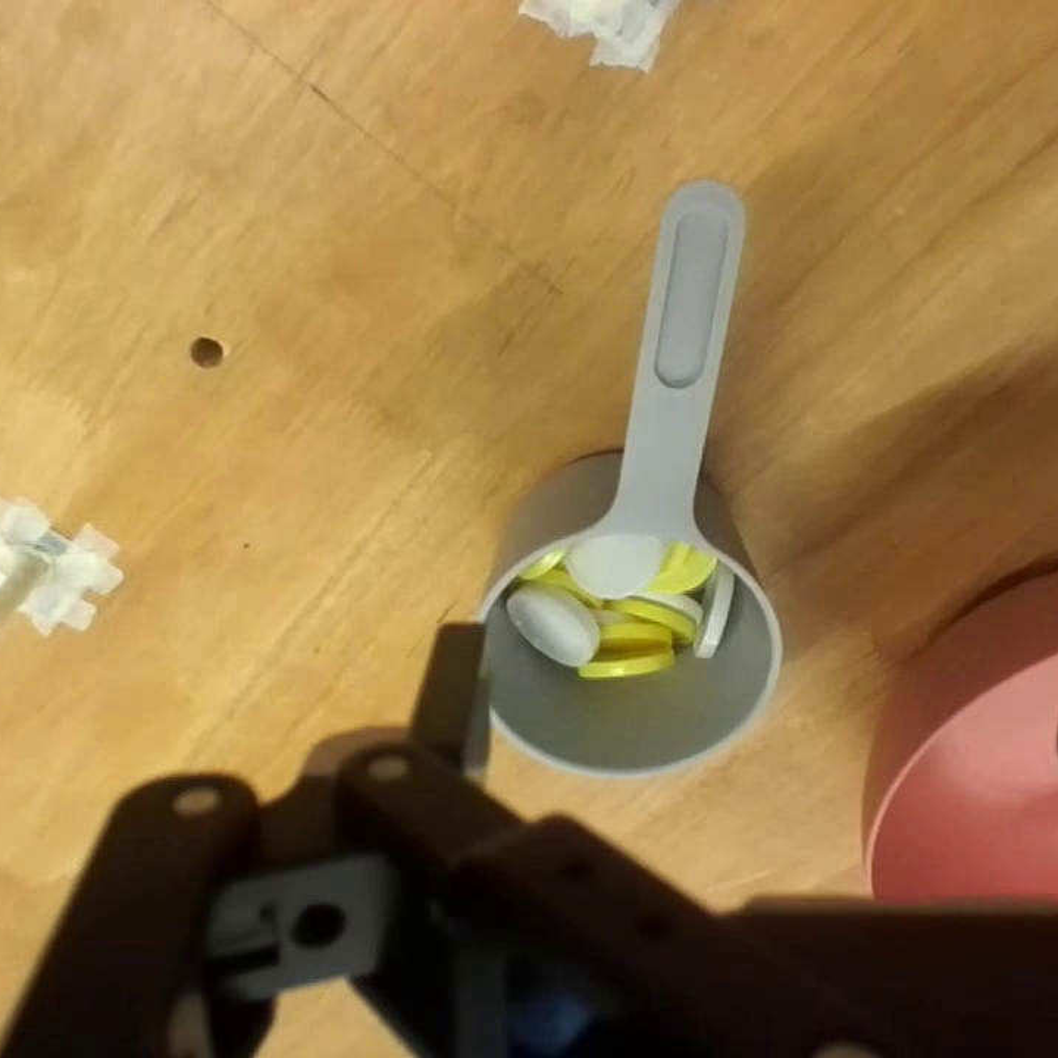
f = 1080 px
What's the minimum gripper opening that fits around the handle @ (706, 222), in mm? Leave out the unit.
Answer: 19
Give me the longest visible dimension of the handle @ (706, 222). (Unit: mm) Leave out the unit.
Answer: 86
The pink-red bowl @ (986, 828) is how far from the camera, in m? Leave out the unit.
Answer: 0.388
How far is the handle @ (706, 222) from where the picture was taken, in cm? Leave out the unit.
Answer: 23.7
